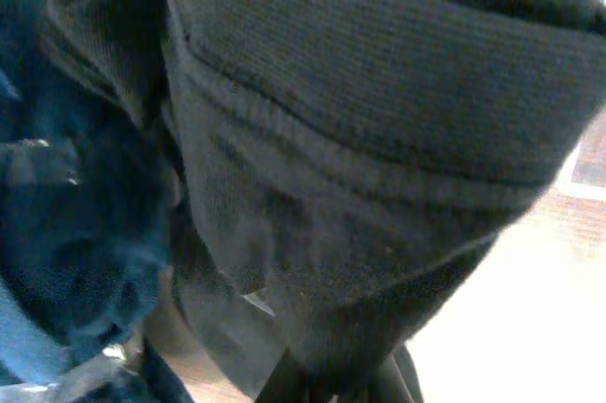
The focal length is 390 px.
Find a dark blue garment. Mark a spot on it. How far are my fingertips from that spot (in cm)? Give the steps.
Where the fingertips would meet: pixel (317, 353), depth ~ 9.5 cm
Dark blue garment: pixel (56, 253), depth ~ 10.3 cm
Forward = object depth - fingertip depth = 10.3 - 9.5 = 0.8 cm
Right of the fingertips ~ -7.0 cm
Down from the fingertips ~ -2.4 cm
Distance = sqrt(forward**2 + right**2 + down**2) = sqrt(0.8**2 + (-7.0)**2 + (-2.4)**2) = 7.4 cm
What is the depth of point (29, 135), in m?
0.103
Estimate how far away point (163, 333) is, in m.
0.193
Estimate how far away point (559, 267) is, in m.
0.152
